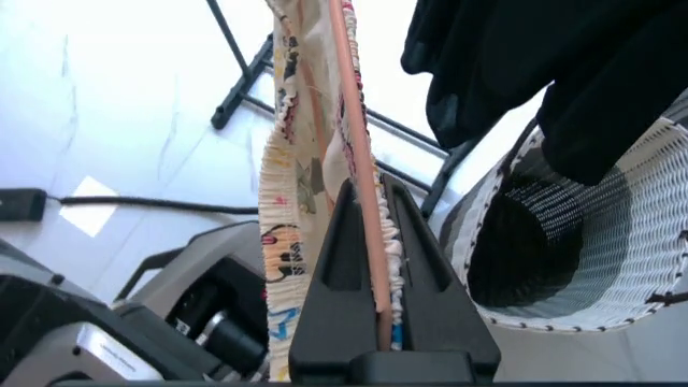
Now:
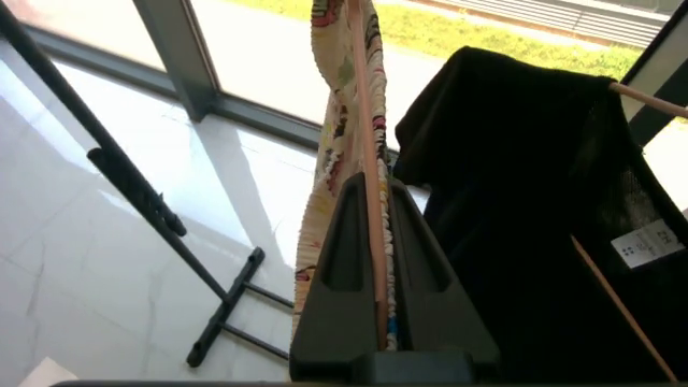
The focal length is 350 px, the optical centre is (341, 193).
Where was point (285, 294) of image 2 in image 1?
hidden
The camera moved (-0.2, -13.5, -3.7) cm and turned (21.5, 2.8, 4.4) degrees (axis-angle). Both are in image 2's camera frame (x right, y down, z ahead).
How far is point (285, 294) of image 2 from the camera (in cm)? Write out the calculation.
In image 1: hidden, so can't triangulate
Depth ~ 90.1 cm
